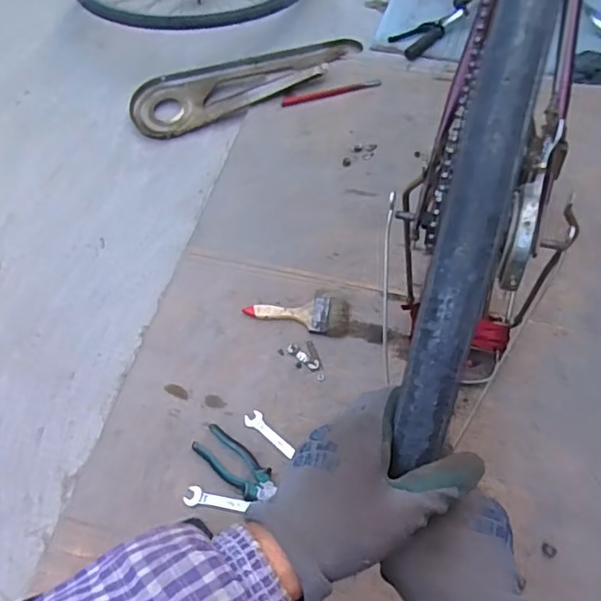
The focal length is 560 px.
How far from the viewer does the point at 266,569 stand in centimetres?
29.8

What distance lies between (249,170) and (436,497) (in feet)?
3.20

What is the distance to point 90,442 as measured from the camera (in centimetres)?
92.6

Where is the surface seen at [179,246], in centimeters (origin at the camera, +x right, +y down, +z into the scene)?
(-24.2, -10.8, 112.1)

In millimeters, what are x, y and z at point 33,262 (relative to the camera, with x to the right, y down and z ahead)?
(-534, -77, 1123)

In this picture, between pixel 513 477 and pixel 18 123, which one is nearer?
pixel 513 477

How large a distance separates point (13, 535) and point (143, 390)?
284 mm

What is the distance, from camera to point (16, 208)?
1212 mm

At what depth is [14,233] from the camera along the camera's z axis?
117.6cm

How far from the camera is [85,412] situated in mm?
955

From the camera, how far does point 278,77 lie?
4.331 feet

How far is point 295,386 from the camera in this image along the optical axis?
3.041 ft

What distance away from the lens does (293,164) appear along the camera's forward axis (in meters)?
1.19

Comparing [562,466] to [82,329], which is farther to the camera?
[82,329]

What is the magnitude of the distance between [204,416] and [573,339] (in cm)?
62.4

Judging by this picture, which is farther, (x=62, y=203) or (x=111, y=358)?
(x=62, y=203)

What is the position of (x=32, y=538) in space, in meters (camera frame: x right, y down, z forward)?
(-0.405, 0.360, 0.846)

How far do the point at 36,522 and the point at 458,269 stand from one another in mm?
834

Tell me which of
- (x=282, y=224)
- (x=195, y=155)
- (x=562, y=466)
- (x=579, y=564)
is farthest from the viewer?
(x=195, y=155)

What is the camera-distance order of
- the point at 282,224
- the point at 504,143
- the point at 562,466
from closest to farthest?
the point at 504,143 < the point at 562,466 < the point at 282,224

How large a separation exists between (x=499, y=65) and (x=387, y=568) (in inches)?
12.23

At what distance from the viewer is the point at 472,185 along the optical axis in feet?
0.94

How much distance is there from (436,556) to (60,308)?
35.53 inches
